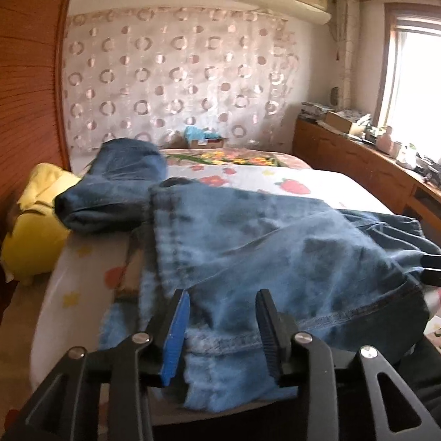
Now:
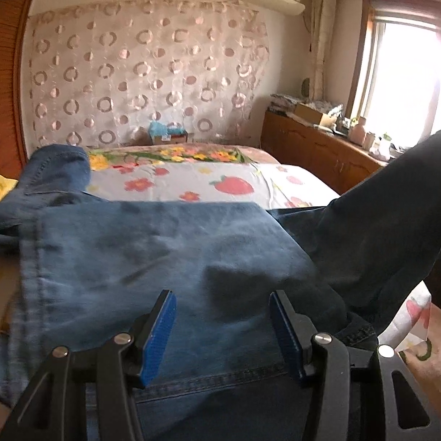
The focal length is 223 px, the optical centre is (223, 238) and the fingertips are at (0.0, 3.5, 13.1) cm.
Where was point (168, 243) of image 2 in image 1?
[274, 223]
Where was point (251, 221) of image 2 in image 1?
[325, 212]
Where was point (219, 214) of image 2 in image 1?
[301, 206]
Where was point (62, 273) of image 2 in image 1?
[194, 240]
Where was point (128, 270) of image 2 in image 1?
[247, 241]
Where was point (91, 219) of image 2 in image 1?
[213, 199]
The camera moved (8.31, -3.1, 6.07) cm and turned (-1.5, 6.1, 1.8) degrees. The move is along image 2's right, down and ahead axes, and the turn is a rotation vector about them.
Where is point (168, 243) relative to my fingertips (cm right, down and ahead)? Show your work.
Same point in image 1: (274, 223)
Lens distortion: small
With the camera's turn undone = (274, 223) rotated by (1.5, -6.1, -1.8) degrees = (249, 216)
Parallax in x = 249 − 168 = 81 px
Pixels from centre = 249 − 223 = 26 px
Depth = (focal length × move right − pixels from centre × move ahead) ÷ parallax = (223 × 8.31 − 26 × 6.07) ÷ 81 = (1853.13 − 157.82) ÷ 81 = 1695.31 ÷ 81 = 20.9 cm
Right of the camera = (x − centre x) × depth ÷ focal length = (168 − 223) × 20.9 ÷ 223 = -5.2 cm
Down from the camera = (y − centre y) × depth ÷ focal length = (243 − 238) × 20.9 ÷ 223 = 0.5 cm
Offset = (right, down, depth) − fingertips = (-5.2, 0.5, 20.9) − (0.0, 3.5, 13.1) = (-5.2, -3.0, 7.8) cm
Is that point where the fingertips would close? no
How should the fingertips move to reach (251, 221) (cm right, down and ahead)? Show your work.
Same point in image 1: (325, 212)
Lens distortion: too large to triangulate
Estimated depth ≈ 25.3 cm
Right of the camera = (x − centre x) × depth ÷ focal length = (251 − 223) × 25.3 ÷ 223 = 3.2 cm
Down from the camera = (y − centre y) × depth ÷ focal length = (221 − 238) × 25.3 ÷ 223 = -1.9 cm
Offset = (right, down, depth) − fingertips = (3.2, -1.9, 25.3) − (0.0, 3.5, 13.1) = (3.2, -5.4, 12.2) cm
Is that point where the fingertips would close? no
